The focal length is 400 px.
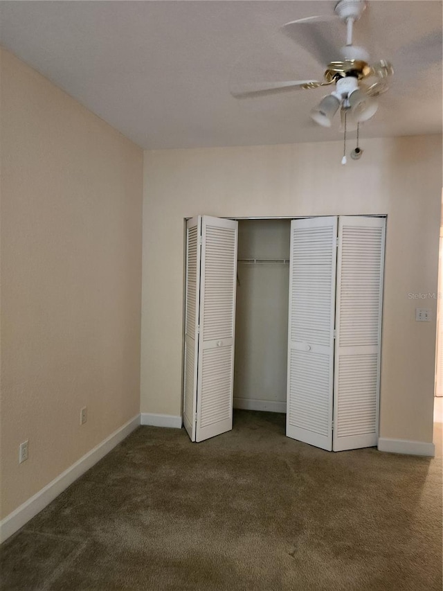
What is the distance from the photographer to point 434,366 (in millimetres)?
3328

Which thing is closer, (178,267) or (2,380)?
(2,380)

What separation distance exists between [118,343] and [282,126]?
2235 millimetres

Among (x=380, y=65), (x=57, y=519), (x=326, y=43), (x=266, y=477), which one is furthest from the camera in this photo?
(x=266, y=477)

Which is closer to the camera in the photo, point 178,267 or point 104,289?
point 104,289

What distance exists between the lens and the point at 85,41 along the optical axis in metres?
2.07

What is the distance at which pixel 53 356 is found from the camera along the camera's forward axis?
260 centimetres

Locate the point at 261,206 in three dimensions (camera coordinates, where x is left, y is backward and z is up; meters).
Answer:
(-0.37, -3.68, 0.81)

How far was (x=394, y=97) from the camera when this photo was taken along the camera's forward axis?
262 cm

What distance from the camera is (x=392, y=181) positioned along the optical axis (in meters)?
3.40

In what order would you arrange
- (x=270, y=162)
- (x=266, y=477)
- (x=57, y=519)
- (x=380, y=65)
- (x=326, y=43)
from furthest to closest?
(x=270, y=162) → (x=266, y=477) → (x=57, y=519) → (x=326, y=43) → (x=380, y=65)

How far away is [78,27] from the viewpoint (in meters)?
1.96

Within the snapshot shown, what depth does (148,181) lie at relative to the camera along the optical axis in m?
3.88

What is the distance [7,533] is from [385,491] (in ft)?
7.80

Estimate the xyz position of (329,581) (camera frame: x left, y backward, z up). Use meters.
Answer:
(-0.53, -1.96, -1.39)

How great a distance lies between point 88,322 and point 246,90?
6.42 ft

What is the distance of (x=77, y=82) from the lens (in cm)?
251

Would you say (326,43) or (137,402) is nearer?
(326,43)

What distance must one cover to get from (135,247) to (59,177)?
3.96 feet

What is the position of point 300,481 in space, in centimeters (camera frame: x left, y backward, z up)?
(-57, -291, -134)

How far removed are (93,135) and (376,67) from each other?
6.90 ft

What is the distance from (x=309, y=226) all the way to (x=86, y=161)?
6.17 ft

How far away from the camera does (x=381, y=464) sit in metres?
3.20
